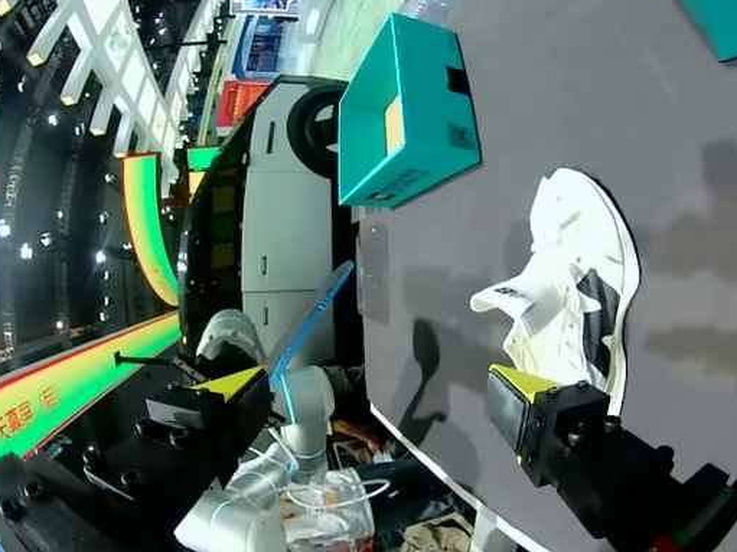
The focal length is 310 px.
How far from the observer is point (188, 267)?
7.566ft

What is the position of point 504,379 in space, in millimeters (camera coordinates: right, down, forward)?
(46, 36, 94)

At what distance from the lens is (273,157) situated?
2.513 metres

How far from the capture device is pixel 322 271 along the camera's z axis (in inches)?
105.55

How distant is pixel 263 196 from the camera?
8.160 ft

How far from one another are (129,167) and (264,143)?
4761mm

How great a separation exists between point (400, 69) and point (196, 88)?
7785 millimetres

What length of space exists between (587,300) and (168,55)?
873.0 cm

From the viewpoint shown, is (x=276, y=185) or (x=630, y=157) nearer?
(x=630, y=157)

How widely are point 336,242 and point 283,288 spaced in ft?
2.080

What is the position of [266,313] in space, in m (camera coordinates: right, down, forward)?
(-0.868, 0.321, 2.485)

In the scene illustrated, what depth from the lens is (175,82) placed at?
5.095m

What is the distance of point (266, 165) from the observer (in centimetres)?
249.0

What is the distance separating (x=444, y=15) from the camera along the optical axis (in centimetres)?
45.5

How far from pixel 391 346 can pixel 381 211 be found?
374 mm

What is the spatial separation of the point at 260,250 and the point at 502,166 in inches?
93.02

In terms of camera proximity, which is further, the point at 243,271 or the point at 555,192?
the point at 243,271

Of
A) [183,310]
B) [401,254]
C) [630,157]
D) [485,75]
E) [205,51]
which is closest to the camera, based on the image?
[630,157]

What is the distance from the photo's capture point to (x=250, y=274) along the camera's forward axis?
2.444 metres

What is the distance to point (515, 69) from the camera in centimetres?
33.1

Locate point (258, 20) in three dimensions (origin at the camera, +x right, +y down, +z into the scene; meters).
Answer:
(-2.862, -6.379, 5.333)

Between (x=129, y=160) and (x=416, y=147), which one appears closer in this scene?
(x=416, y=147)

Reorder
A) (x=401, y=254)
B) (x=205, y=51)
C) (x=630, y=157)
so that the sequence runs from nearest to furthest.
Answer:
(x=630, y=157)
(x=401, y=254)
(x=205, y=51)
